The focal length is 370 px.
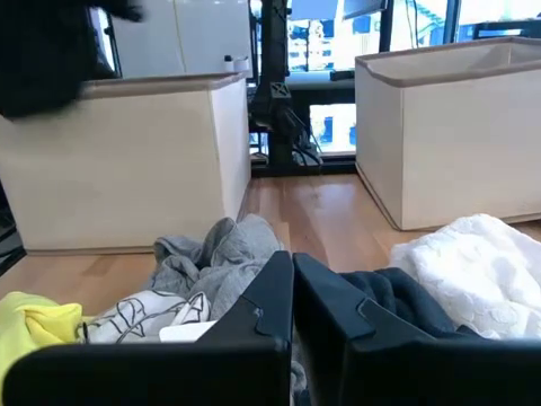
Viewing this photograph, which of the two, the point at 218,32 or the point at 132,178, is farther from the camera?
the point at 218,32

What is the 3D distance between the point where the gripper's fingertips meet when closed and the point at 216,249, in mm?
253

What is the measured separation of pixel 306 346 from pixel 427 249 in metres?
0.270

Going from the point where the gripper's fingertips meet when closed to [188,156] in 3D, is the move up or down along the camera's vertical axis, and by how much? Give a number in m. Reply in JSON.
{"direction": "up", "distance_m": 0.075}

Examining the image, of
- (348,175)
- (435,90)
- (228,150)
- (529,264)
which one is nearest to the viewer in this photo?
(529,264)

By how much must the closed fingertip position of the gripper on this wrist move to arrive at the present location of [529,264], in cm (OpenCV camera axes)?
(22.3, 3.6, 22.0)

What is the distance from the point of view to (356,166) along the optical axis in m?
0.766

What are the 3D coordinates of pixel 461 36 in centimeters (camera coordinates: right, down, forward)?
(181.9, -158.5, 351.7)

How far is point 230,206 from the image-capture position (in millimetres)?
492

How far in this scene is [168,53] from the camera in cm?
341.8

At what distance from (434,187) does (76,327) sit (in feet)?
1.454

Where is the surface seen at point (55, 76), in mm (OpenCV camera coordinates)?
(-238, -140, 398)

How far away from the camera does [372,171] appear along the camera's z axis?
636 mm

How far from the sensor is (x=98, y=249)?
1.625ft

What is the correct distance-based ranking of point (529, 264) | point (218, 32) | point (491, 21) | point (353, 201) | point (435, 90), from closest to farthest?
point (529, 264), point (435, 90), point (353, 201), point (491, 21), point (218, 32)

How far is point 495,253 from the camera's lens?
0.328m

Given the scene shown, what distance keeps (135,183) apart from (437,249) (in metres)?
0.346

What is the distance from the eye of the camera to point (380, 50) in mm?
1595

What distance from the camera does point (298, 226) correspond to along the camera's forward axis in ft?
1.807

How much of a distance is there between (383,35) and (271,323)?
5.663 feet

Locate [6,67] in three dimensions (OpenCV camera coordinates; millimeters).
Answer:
(-292, -150, 395)

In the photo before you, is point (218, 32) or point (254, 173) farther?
point (218, 32)

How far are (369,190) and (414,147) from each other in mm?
199

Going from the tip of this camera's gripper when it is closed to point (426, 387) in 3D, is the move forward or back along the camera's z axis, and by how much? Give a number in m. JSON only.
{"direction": "back", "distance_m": 0.070}

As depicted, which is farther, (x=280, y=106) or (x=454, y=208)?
(x=280, y=106)

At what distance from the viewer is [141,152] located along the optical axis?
1.426 feet

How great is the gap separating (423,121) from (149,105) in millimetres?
325
